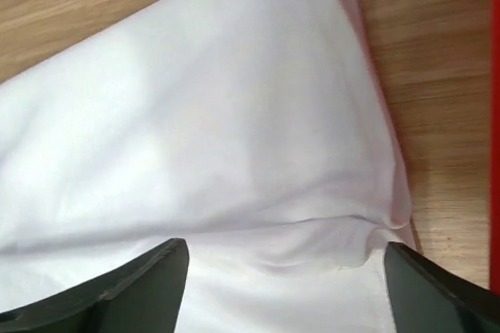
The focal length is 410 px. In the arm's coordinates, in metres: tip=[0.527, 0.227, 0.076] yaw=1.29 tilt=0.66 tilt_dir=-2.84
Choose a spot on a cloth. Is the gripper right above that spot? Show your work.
Cloth: pixel (219, 122)
Going straight down, the gripper lands at: (328, 202)
Offset right in the image: about -0.058 m
Offset up in the image: about 0.035 m
Image right, in the arm's axes = (cos(yaw), sin(yaw)) = (cos(1.29), sin(1.29)) = (0.277, 0.961)
Image up, in the arm's axes = (-sin(yaw), cos(yaw)) = (-0.961, 0.277)
Move = offset right * image right + offset up * image up = -0.058 * (0.277, 0.961) + 0.035 * (-0.961, 0.277) = (-0.050, -0.046) m
Target = tip + move = (0.527, 0.227) + (-0.050, -0.046) = (0.477, 0.181) m
Distance to move = sqrt((-0.050)^2 + (-0.046)^2) = 0.068 m
Lined up (within 0.02 m)? 0.068 >= 0.02, so no
